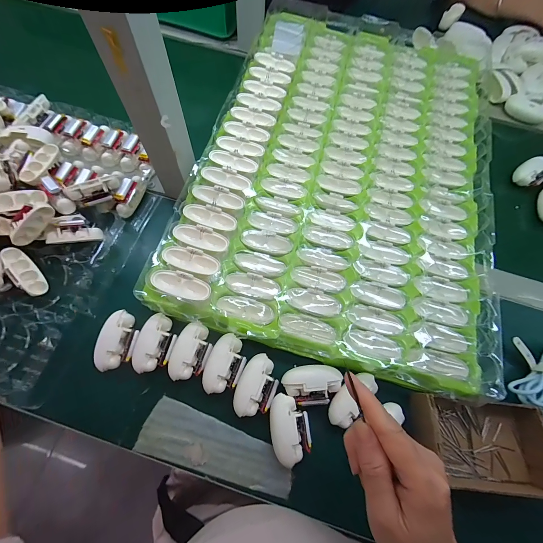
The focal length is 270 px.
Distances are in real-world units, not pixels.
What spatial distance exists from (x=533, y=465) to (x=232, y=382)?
0.326m

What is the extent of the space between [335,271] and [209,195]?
0.187 meters

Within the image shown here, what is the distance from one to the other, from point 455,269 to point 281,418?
0.285 meters

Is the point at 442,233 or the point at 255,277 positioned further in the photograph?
the point at 442,233

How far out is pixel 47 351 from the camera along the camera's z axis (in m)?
0.305

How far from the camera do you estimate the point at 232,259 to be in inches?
13.35

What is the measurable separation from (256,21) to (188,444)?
2.091 feet

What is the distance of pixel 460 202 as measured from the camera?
0.394 meters

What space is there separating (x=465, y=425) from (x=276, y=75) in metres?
0.542

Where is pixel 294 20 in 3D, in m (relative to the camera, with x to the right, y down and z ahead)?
(0.042, -0.457, 0.499)

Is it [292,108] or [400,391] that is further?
[292,108]

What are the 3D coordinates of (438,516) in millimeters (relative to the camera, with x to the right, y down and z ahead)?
(103, 151, 167)

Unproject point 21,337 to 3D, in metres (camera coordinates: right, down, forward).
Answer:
(-0.280, 0.074, 0.299)

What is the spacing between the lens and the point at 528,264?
1.457 feet

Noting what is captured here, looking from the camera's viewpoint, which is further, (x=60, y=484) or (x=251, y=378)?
(x=60, y=484)

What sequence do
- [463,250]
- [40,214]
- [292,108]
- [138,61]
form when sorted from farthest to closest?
[292,108], [463,250], [40,214], [138,61]

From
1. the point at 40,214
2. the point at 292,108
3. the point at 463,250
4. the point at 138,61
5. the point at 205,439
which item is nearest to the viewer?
the point at 138,61

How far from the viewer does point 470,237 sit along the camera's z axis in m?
0.371

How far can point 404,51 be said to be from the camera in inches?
19.71

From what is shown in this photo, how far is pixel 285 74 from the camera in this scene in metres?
0.438

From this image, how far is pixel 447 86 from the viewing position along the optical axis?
1.590ft

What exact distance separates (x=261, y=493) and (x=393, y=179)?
0.431 m

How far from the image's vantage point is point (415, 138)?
0.450 m
